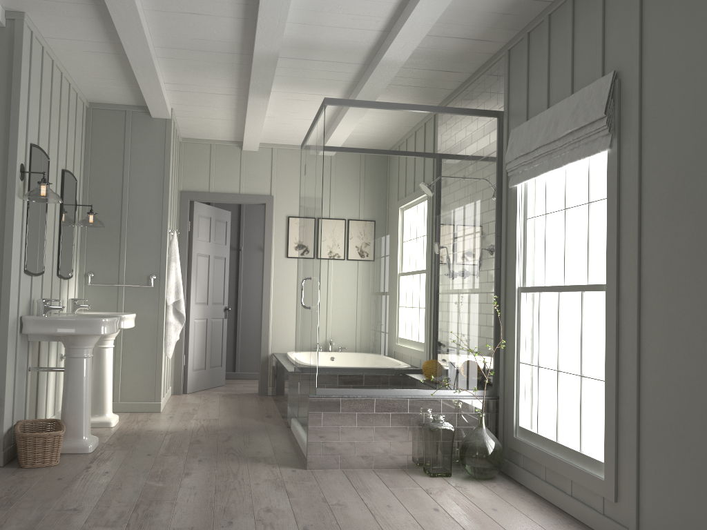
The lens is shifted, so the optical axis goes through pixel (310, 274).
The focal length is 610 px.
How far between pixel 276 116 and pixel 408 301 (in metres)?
2.66

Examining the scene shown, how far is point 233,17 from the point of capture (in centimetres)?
376

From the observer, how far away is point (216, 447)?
4290mm

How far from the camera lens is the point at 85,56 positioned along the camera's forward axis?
4.46m

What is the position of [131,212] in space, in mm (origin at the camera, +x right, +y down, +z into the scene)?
(-1630, -567, 5550)

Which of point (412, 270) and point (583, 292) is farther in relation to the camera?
point (412, 270)

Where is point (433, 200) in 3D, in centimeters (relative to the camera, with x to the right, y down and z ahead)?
(81, -49, 401)

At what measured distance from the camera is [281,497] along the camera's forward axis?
3.26 m

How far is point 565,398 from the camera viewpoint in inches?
127

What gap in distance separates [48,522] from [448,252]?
275 centimetres

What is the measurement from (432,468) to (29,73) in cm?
356

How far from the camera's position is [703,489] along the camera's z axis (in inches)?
89.6

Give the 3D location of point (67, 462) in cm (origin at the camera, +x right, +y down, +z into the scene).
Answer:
(-151, 117, 379)

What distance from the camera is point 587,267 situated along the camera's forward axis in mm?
3125

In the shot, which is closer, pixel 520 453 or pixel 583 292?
pixel 583 292

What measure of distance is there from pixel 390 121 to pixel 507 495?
93.7 inches

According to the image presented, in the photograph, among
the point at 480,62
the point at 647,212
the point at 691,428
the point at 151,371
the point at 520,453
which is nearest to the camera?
the point at 691,428

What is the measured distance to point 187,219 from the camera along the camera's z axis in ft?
21.7

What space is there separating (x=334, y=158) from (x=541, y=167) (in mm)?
1256

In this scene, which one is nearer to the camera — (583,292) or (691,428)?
(691,428)

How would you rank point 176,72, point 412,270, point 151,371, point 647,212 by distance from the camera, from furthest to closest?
point 151,371
point 176,72
point 412,270
point 647,212

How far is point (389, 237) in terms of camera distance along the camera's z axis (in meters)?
3.96

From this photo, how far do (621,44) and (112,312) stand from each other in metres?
4.19
